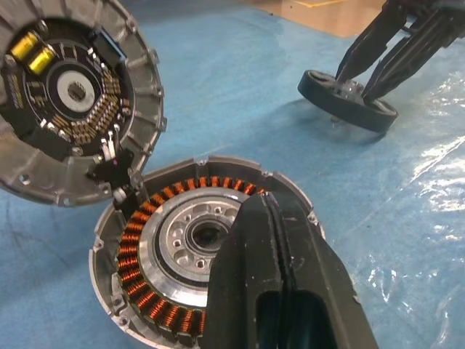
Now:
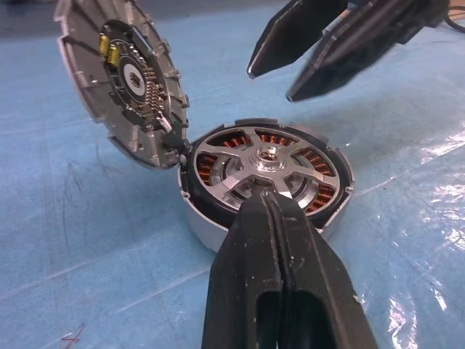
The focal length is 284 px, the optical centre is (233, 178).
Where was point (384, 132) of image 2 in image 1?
[357, 152]
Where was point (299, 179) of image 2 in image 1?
hidden
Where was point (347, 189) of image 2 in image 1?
hidden
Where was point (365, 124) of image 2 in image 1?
[335, 144]
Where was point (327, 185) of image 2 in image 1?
hidden
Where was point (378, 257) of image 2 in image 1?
[376, 328]
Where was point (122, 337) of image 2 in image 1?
out of view
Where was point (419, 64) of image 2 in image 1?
hidden
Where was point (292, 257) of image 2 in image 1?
on the gripper
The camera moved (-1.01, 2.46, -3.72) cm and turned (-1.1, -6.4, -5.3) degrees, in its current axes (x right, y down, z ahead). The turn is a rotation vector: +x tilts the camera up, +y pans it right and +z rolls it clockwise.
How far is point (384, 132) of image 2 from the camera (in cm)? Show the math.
In image 1: (357, 152)
Lens distortion: small
With the camera's turn undone = (357, 152) rotated by (1.1, 6.4, 5.3) degrees = (399, 159)
Parallax in y = 159 - 132 = 27 px
Pixels from centre = 159 - 178 = -19 px
Depth = (focal length * move down - pixels from centre * move ahead) / parallax = (284 * 2.46 - (-19) * (-3.72)) / 27 = (698.64 - 70.68) / 27 = 627.96 / 27 = 23.3 cm
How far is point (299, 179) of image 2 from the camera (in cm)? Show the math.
In image 1: hidden, so can't triangulate
Estimated depth ~ 14.5 cm
